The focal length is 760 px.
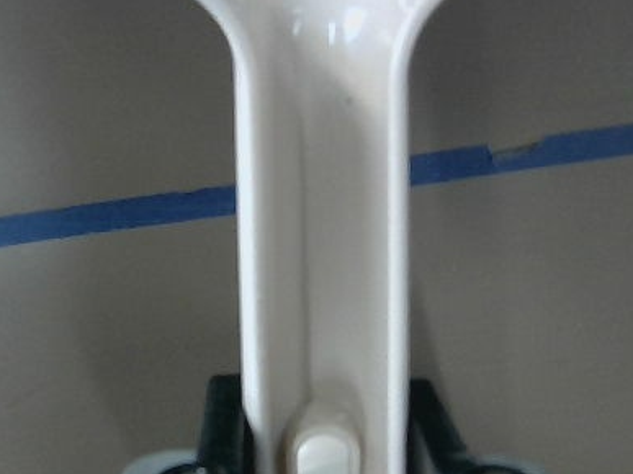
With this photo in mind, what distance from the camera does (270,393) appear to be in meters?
0.151

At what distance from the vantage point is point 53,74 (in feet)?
0.709

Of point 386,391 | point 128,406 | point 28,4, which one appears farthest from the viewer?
point 128,406

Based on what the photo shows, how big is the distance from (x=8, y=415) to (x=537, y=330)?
0.587 ft

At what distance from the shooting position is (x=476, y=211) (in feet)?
0.794

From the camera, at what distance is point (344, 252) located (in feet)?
0.518

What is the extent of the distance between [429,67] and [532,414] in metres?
0.124

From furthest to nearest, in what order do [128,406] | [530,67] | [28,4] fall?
[128,406] > [530,67] > [28,4]

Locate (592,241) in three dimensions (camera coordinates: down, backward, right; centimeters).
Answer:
(0.1, -24.9, 8.8)

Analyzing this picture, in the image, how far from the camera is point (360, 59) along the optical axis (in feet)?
0.508

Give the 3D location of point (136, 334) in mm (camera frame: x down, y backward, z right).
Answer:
(32, -243, -59)

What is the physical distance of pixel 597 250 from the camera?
25.0cm

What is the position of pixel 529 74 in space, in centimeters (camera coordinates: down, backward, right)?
(-4.8, -23.0, 6.3)

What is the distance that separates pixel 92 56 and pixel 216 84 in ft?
0.120

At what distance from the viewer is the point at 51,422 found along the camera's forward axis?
0.820ft

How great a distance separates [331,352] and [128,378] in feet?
0.369

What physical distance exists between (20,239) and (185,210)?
52mm

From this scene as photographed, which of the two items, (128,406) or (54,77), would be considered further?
(128,406)

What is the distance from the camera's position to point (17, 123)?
21.9 centimetres

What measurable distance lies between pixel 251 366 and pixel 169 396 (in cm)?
10.9

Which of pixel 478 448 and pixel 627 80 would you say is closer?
pixel 627 80

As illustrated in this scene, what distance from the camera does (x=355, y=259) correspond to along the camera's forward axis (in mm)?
157

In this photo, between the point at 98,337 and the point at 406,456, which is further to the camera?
the point at 98,337
